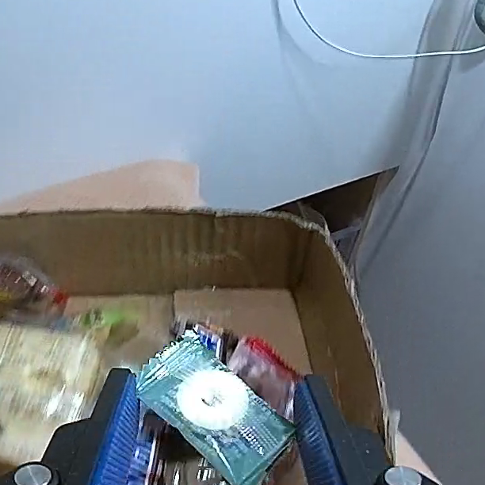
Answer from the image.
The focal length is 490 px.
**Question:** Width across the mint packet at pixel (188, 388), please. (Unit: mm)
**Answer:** I'd say 21 mm.

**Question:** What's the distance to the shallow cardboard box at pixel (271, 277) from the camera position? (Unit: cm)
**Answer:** Looks like 31.0 cm.

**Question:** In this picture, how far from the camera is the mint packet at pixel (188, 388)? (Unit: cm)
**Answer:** It's about 12.3 cm away.

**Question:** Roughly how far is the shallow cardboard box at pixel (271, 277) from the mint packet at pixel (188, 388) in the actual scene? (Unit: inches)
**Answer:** It comes to 7.6 in.

